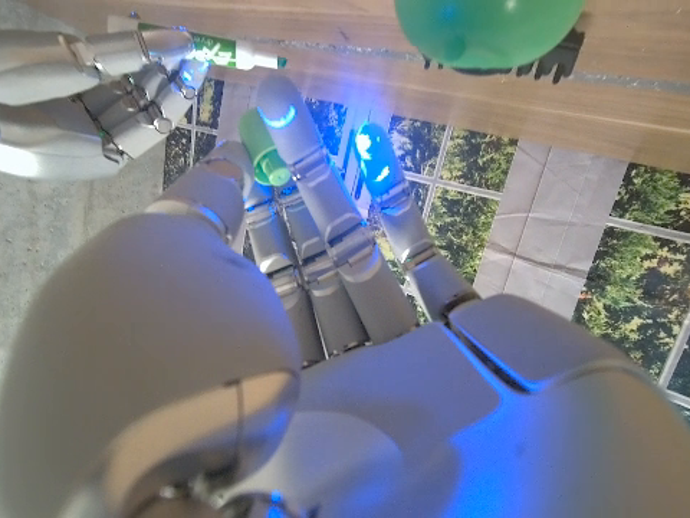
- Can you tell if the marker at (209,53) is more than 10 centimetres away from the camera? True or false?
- True.
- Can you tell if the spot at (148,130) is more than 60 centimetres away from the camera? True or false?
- False.
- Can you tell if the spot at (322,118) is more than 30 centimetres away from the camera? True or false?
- True.
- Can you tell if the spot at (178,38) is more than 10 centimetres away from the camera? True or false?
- True.
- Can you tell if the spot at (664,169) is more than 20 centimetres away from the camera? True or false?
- True.
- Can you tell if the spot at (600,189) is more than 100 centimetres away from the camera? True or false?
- False.
